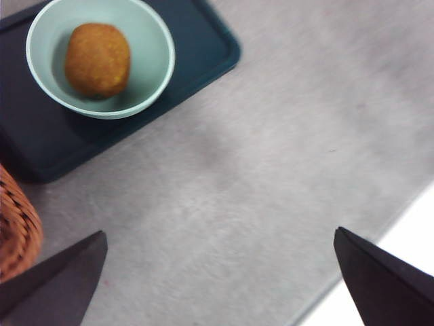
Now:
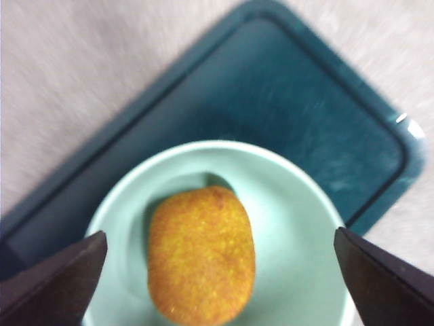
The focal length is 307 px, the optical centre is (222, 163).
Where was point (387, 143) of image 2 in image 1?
[221, 42]
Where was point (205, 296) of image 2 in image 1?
[94, 65]
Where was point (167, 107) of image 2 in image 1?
out of view
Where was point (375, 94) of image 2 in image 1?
[218, 15]
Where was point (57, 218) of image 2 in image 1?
[10, 43]
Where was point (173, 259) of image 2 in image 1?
[79, 44]
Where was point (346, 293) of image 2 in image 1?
[169, 70]
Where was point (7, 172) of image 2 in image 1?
out of view
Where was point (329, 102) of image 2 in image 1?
[193, 15]
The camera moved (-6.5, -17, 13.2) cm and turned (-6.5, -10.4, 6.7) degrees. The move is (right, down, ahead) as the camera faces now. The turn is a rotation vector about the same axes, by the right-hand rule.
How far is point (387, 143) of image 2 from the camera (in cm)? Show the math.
Same point in image 1: (221, 42)
Lens distortion: small
Without the rotation = (221, 42) rotated by (6.5, 10.4, -6.7) degrees = (261, -4)
Parallax in y = -4 − 143 = -147 px
Pixels from centre = -4 − 163 = -167 px
Depth = (focal length × move down − pixels from centre × move ahead) ÷ parallax = (307 × (-17) − (-167) × 13.2) ÷ (-147) = (-5219 − (-2204.4)) ÷ (-147) = -3014.6 ÷ (-147) = 20.5 cm
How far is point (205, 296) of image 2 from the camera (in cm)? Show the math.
Same point in image 1: (94, 65)
Lens distortion: small
Without the rotation = (94, 65) rotated by (6.5, 10.4, -6.7) degrees = (140, 45)
Parallax in y = 45 − 296 = -251 px
Pixels from centre = 45 − 163 = -118 px
Depth = (focal length × move down − pixels from centre × move ahead) ÷ parallax = (307 × (-17) − (-118) × 13.2) ÷ (-251) = (-5219 − (-1557.6)) ÷ (-251) = -3661.4 ÷ (-251) = 14.6 cm
